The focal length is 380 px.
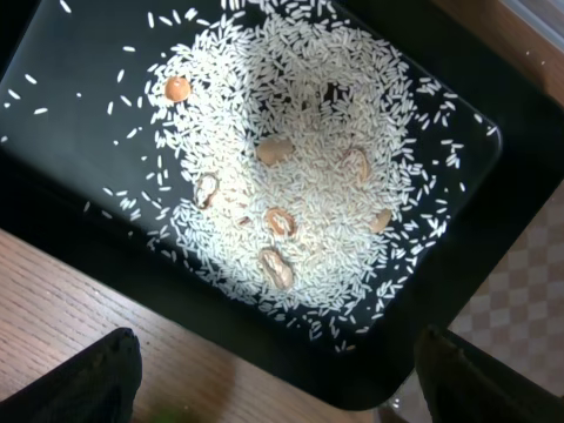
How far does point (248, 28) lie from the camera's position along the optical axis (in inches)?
7.59

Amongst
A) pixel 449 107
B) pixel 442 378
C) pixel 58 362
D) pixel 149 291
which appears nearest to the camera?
pixel 442 378

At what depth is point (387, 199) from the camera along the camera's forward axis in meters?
0.217

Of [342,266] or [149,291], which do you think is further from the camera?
[342,266]

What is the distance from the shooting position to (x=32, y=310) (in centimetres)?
22.4

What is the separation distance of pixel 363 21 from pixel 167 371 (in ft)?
0.767

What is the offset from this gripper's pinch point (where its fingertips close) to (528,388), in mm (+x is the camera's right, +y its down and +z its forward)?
(43, -5, -32)

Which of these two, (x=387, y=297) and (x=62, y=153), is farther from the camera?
(x=387, y=297)

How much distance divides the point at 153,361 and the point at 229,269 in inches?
3.17

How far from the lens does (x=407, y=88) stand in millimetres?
206

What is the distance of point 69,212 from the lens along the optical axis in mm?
205

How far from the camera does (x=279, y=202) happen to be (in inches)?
8.34

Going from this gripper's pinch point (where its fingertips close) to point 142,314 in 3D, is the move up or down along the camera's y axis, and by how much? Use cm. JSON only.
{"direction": "down", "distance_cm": 2.8}

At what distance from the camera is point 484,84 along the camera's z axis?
19.2 cm

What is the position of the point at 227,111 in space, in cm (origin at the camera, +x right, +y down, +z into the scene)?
(-2.9, -5.3, 20.0)

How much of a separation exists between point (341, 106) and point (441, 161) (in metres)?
0.066

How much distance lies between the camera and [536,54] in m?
0.211

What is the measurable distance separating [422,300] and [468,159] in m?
0.085

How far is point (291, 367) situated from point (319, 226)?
78 millimetres

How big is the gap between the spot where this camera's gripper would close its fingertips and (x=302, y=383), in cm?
12.0

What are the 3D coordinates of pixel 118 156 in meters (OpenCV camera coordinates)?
(-0.088, -0.029, 0.202)

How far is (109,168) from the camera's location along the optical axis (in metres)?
0.203

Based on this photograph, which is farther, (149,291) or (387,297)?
(387,297)

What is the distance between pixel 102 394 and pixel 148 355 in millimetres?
174

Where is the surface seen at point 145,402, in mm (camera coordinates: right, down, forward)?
(-88, 123, 243)

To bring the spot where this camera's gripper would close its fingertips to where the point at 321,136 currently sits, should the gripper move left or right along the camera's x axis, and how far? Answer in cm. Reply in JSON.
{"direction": "right", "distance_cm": 2.4}

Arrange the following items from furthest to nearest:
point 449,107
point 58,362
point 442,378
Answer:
point 58,362 > point 449,107 > point 442,378
